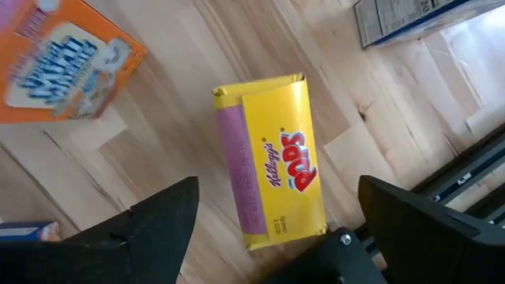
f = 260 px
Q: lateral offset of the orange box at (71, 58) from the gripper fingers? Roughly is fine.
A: left: 112 mm
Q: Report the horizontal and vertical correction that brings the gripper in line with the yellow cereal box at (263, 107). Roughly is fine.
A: left: 8 mm, then up: 33 mm
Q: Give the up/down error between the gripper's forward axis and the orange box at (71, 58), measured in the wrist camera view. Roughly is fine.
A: up: 50 mm
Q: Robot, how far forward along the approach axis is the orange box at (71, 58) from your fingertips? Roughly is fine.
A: 48 mm
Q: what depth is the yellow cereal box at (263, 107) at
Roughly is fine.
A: 102 mm
